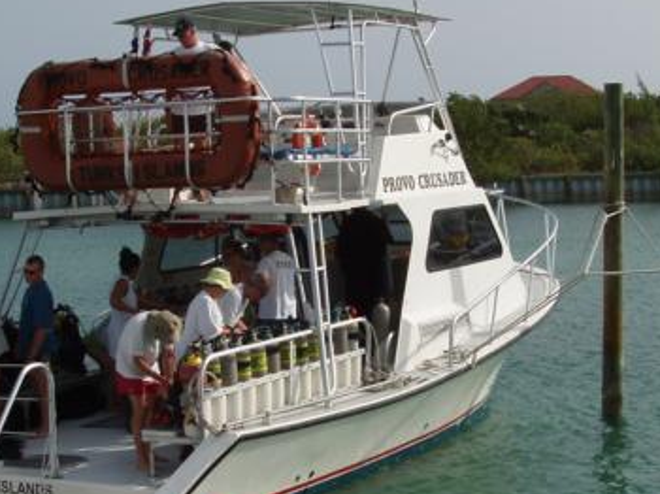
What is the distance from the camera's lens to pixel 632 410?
1620 cm

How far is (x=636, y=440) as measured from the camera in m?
14.6

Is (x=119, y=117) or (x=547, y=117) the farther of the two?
(x=547, y=117)

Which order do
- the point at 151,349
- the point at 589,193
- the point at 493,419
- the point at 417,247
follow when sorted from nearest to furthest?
the point at 151,349 < the point at 417,247 < the point at 493,419 < the point at 589,193

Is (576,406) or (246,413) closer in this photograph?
(246,413)

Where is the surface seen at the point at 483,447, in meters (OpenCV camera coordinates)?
(1.63, 2.13, 14.25)

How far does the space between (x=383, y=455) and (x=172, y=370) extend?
3.04 meters

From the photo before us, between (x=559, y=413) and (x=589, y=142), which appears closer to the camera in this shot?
(x=559, y=413)

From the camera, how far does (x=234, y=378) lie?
10441mm

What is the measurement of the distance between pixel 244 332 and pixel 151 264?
2.81 meters

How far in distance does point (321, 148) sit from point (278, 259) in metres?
1.16

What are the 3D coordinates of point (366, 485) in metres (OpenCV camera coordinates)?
(0.34, 2.21, 12.38)

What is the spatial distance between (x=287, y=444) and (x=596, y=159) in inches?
2575

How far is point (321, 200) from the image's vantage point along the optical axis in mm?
11866

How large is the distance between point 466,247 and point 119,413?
4133 mm

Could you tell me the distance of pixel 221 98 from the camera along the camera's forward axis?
35.4 feet

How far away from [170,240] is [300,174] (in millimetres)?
2020

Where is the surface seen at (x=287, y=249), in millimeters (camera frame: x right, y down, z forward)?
(-399, 28, 12590)

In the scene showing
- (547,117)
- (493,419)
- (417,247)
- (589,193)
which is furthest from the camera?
(547,117)

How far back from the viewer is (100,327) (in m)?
13.3

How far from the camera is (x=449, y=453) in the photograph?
13863mm

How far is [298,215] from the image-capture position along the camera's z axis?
38.5 ft

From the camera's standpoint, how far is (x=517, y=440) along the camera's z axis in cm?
1469
